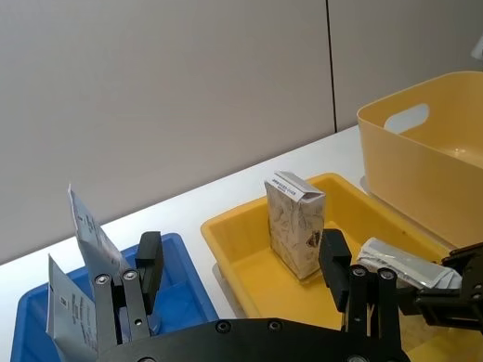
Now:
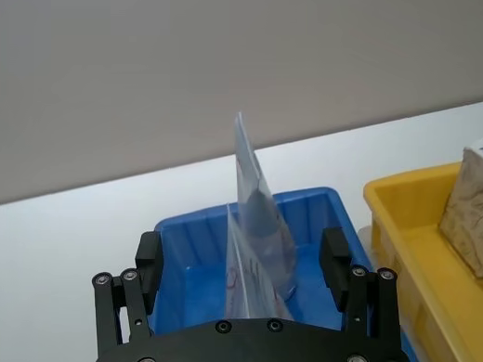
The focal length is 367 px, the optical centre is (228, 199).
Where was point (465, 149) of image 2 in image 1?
[265, 183]
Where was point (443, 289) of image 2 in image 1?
[277, 296]
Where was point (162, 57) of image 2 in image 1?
[11, 145]
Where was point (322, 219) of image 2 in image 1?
[175, 261]
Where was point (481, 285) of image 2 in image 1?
[303, 285]
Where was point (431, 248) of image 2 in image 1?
[267, 266]
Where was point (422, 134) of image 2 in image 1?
[259, 178]
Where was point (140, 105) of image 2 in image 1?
out of view
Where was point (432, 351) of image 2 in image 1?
hidden
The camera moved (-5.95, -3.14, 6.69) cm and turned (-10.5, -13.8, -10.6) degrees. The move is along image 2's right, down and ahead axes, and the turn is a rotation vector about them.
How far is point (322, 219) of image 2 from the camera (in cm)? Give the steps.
Same point in image 1: (175, 261)
Lens distortion: small
With the camera's turn undone = (175, 261) rotated by (10.5, 13.8, 10.6) degrees = (260, 191)
Disparity in x = 260 - 322 = -62 px
Pixels from centre = 260 - 228 = 32 px
Depth = (focal length * move right - pixels from centre * move ahead) / disparity = (367 * (-5.95) - 32 * 6.69) / (-62) = (-2183.65 - 214.08) / (-62) = -2397.73 / (-62) = 38.7 cm
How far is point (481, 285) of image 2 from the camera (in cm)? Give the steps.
Same point in image 1: (303, 285)
Lens distortion: small
With the camera's turn undone = (303, 285) rotated by (10.5, 13.8, 10.6) degrees = (385, 241)
Disparity in x = 385 - 481 = -96 px
Pixels from centre = 385 - 228 = 157 px
Depth = (focal length * move right - pixels from centre * move ahead) / disparity = (367 * (-5.95) - 157 * 6.69) / (-96) = (-2183.65 - 1050.33) / (-96) = -3233.98 / (-96) = 33.7 cm
